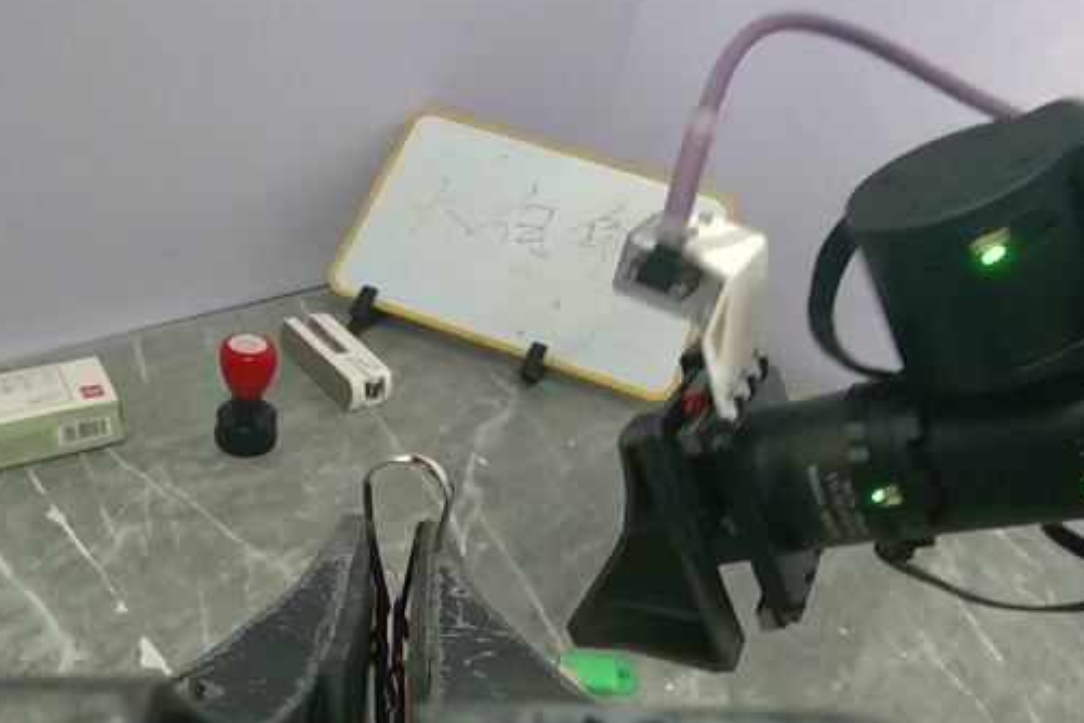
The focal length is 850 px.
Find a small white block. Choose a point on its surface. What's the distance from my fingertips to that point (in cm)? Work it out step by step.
Where the fingertips would meet: at (444, 548), depth ≈ 14.9 cm
Small white block: at (336, 360), depth ≈ 61.8 cm
Ahead = object depth - fingertip depth = 61.8 - 14.9 = 46.9 cm
Right of the fingertips ≈ -7.5 cm
Down from the fingertips ≈ -7.7 cm
Straight-line distance = sqrt(ahead^2 + right^2 + down^2) = sqrt(46.9^2 + (-7.5)^2 + (-7.7)^2) = 48.1 cm
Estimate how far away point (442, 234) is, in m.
0.718
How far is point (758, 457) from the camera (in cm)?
29.6
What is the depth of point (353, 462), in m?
0.569
